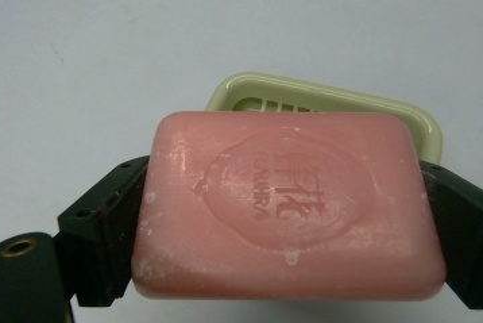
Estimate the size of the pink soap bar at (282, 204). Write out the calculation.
Physical size ≈ 7.1 cm
Edges: (142, 204), (428, 206)
Apparent size = √((428 − 142)² + (206 − 204)²) = 286 px
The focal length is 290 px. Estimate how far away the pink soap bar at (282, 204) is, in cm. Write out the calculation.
Distance = focal length × physical size ÷ apparent size = 290 × 7.1 ÷ 286 = 7.2 cm
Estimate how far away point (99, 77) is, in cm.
23.7
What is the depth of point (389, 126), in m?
0.082
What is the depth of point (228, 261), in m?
0.064
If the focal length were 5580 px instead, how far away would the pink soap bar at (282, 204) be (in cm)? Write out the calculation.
Distance = focal length × physical size ÷ apparent size = 5580 × 7.1 ÷ 286 = 138.5 cm
